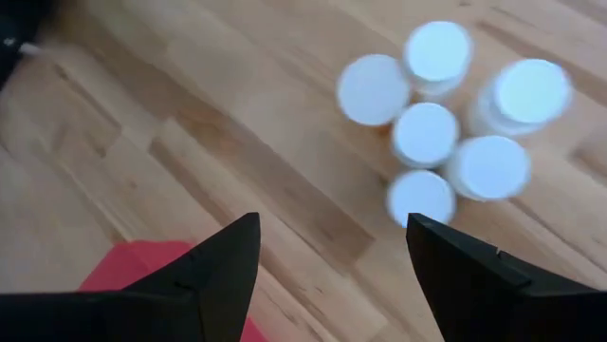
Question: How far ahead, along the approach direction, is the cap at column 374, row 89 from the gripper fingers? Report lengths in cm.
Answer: 10.3 cm ahead.

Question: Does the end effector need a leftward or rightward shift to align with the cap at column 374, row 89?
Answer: Right, judging by the image.

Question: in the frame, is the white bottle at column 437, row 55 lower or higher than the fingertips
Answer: The white bottle at column 437, row 55 is higher in the frame.

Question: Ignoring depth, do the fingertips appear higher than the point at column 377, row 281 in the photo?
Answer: Yes.

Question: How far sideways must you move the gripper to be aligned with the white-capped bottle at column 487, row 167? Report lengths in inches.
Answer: From here, 3.6 in right.

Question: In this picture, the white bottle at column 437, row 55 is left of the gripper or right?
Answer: From what I can see, right.

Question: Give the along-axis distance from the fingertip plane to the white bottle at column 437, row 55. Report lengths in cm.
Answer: Around 9.6 cm forward.

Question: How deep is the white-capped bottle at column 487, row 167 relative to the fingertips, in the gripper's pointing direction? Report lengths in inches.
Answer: Still 2.6 in.

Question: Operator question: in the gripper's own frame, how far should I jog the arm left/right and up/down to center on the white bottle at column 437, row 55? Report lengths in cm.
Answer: You'd move 6.5 cm right and 5.6 cm up.

